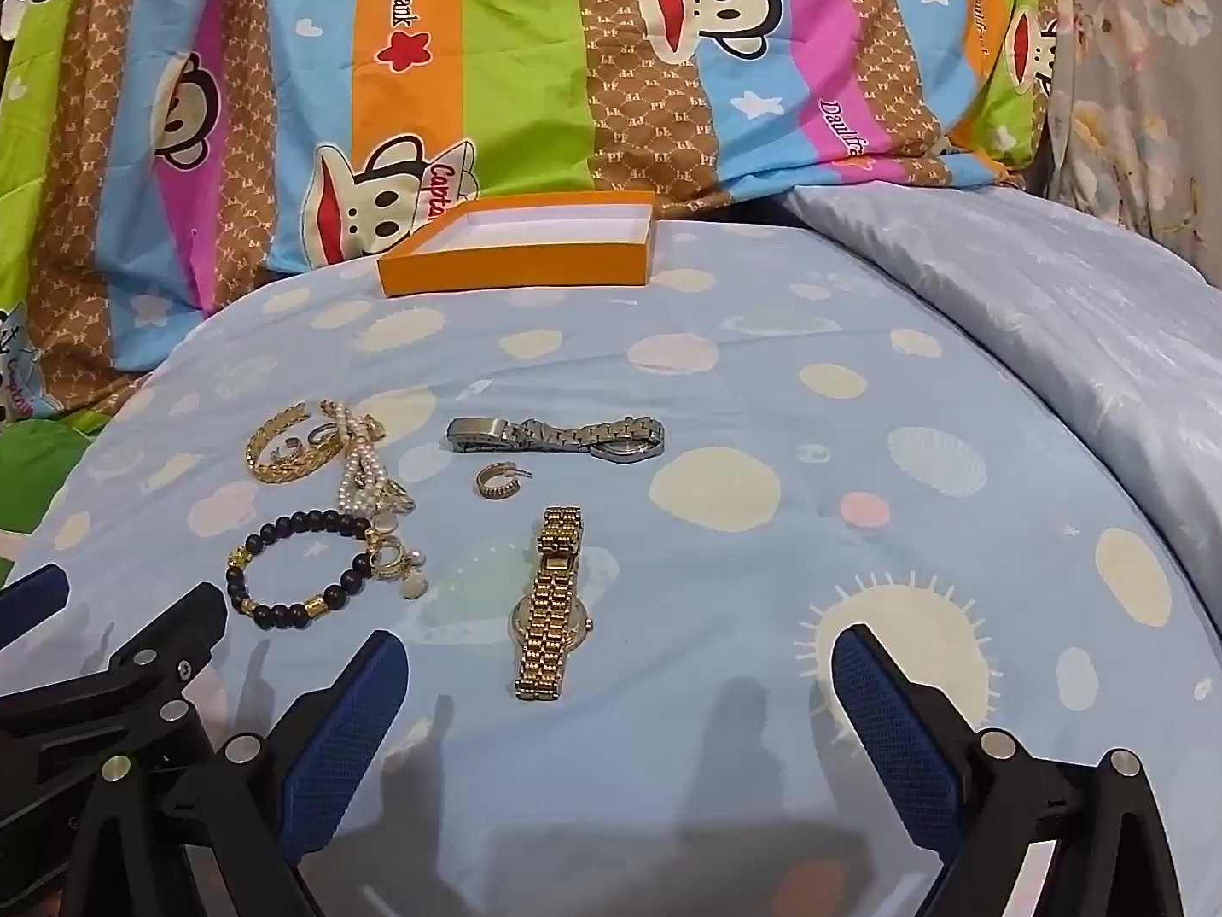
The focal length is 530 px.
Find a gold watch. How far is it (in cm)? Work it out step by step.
Pixel: (549, 622)
Opposite edges: (516, 605), (580, 601)
Size in the image = √((580 - 516)² + (605 - 601)²) = 64 px
True size ≈ 2.0 cm
Distance from the camera = focal length · true size / size in the image = 530 · 2.0 / 64 = 16.6 cm
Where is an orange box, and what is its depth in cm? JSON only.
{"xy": [525, 248], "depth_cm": 34.3}
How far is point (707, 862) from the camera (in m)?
0.104
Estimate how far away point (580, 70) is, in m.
0.468
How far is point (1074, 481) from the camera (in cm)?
19.0
